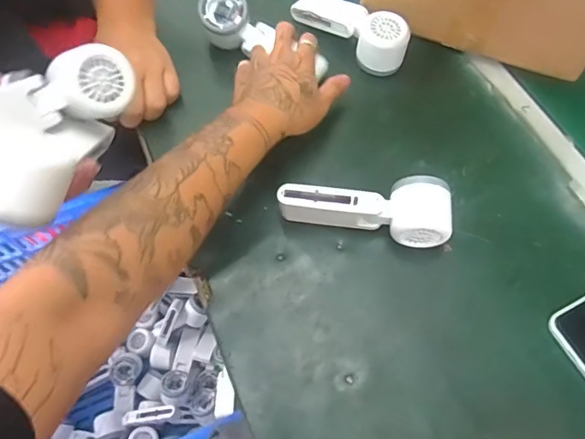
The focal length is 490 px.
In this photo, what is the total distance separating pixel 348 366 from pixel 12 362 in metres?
0.267

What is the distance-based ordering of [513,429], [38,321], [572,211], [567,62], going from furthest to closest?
[567,62] > [572,211] > [513,429] > [38,321]

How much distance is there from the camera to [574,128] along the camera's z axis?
2.754ft

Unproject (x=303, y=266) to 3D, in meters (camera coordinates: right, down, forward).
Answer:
(0.012, 0.045, 0.484)

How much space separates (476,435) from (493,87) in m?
0.378

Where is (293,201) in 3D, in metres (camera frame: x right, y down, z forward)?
(0.002, -0.018, 0.476)

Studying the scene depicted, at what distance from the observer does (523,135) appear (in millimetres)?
534

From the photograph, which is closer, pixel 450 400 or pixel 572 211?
pixel 450 400

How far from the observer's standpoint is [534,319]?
44.8cm

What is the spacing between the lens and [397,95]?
22.52 inches

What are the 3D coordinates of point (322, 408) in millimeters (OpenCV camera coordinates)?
(27, 160, 422)

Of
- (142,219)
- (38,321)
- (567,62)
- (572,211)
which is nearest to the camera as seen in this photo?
(38,321)

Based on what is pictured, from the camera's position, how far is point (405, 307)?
1.505 ft

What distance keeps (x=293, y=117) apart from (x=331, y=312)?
191 millimetres

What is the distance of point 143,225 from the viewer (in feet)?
1.159

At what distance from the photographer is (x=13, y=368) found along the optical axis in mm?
259

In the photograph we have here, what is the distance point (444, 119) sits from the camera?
553mm

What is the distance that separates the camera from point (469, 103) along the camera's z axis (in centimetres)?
55.6

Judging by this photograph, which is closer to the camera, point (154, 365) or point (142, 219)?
point (142, 219)

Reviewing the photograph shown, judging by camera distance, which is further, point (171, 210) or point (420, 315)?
point (420, 315)

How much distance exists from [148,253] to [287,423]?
0.607 ft

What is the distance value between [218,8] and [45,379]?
0.455 meters

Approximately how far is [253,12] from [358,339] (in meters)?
0.431
